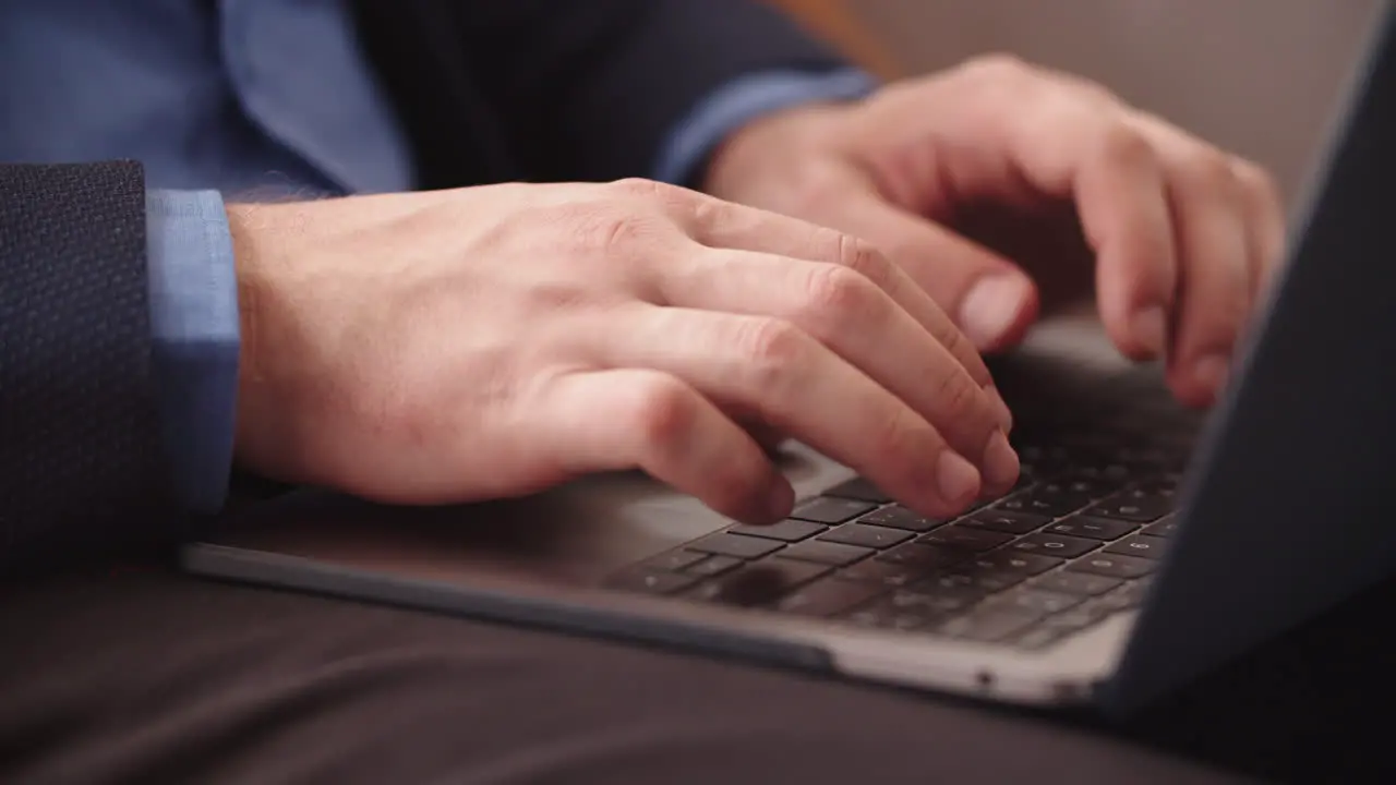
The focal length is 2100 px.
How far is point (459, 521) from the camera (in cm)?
46.8
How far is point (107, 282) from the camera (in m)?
0.442
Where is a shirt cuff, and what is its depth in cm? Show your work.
Location: (193, 341)
Endpoints: (184, 193), (204, 511)
Size in pixels = sqrt((204 - 184)**2 + (511 - 193)**2) = 319 px
Real size ~ 7.0 cm
Depth = focal length * real size / size in pixels = 2100 * 7.0 / 319 = 46.1 cm
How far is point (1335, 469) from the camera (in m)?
0.388
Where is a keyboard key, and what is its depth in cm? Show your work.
Location: (758, 582)
Endpoints: (688, 595), (828, 567)
Size in pixels = sqrt((828 - 688)**2 + (595 - 567)**2) = 143 px
Real size ~ 2.9 cm
Depth = focal length * real size / size in pixels = 2100 * 2.9 / 143 = 42.6 cm
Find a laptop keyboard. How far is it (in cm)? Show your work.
Location: (966, 555)
Endpoints: (611, 584), (1171, 508)
Size in pixels = sqrt((1171 - 611)**2 + (584 - 508)**2) = 565 px
Real size ~ 12.1 cm
Depth = focal length * real size / size in pixels = 2100 * 12.1 / 565 = 45.0 cm
